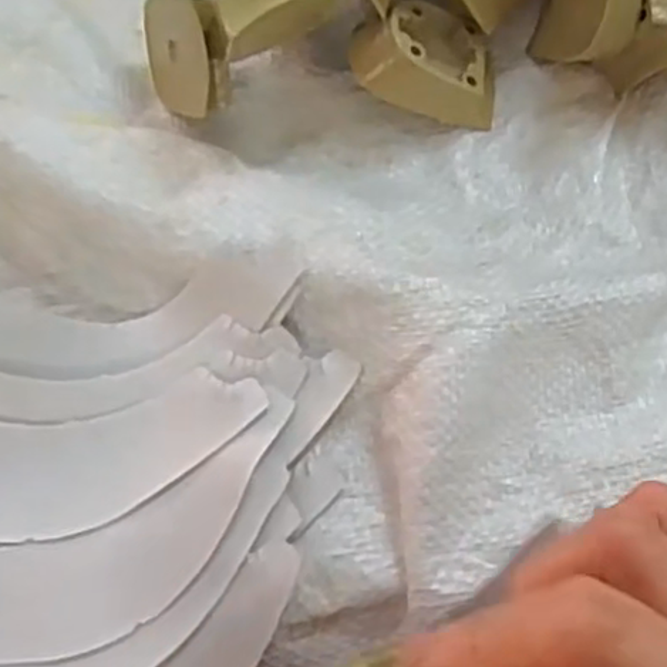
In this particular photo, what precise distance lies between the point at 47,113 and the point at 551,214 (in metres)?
0.18

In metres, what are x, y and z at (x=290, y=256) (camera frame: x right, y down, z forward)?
(-0.013, -0.025, 0.299)

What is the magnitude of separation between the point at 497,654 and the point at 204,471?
0.13 meters

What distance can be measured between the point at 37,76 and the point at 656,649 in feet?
0.94

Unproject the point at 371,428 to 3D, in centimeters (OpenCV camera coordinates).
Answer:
(1.3, 3.0, 29.9)

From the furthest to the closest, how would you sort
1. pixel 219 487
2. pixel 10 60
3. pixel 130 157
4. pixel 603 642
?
1. pixel 10 60
2. pixel 130 157
3. pixel 219 487
4. pixel 603 642

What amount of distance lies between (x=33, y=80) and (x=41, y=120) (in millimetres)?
25

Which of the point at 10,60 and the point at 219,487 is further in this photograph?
the point at 10,60

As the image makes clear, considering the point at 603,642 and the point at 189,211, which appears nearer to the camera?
the point at 603,642

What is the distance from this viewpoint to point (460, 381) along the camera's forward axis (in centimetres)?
28.6

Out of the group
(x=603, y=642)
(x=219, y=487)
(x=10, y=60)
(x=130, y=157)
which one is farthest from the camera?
(x=10, y=60)

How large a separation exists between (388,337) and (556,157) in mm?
100

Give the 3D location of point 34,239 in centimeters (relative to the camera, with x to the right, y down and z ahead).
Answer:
(-9.9, -3.2, 32.5)

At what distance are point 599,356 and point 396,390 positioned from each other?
6.9cm

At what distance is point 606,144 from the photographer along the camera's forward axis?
0.34 m

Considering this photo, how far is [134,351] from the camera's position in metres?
0.31

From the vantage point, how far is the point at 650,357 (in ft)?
0.99

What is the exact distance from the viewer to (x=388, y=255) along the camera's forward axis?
11.92 inches

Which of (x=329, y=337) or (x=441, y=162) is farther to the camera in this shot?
(x=441, y=162)

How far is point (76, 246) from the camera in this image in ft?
1.05

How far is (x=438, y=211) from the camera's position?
12.83 inches

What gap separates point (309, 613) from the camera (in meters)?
0.29

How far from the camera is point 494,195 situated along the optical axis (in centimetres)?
33.2
